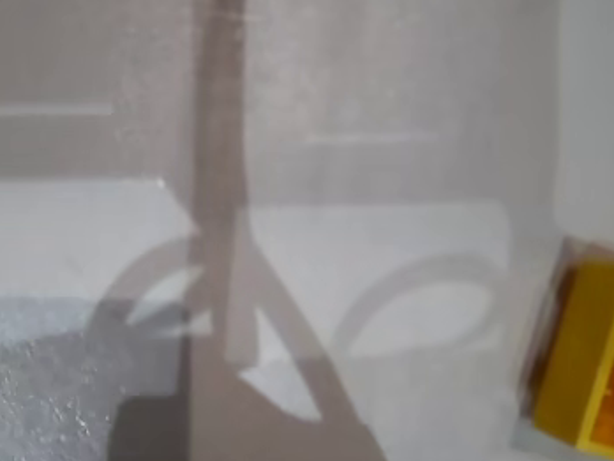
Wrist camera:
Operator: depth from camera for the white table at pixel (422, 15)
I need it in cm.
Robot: 10.4 cm
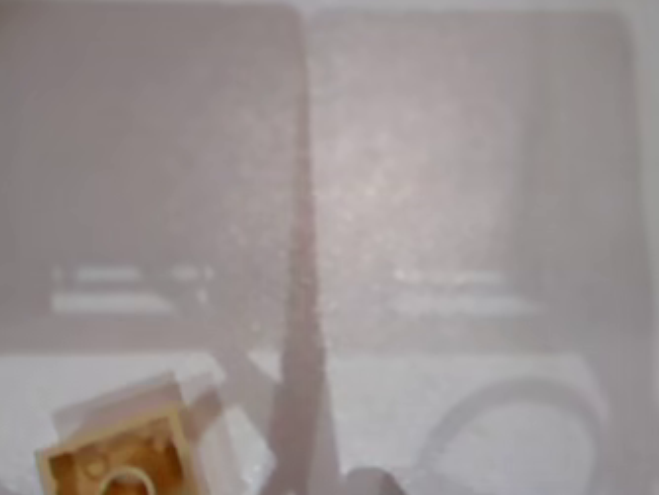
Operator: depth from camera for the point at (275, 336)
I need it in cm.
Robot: 11.6 cm
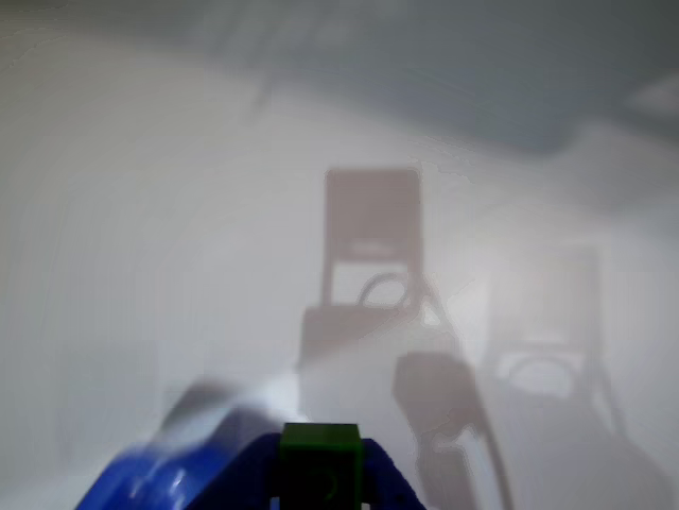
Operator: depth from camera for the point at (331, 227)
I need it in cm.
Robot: 21.6 cm
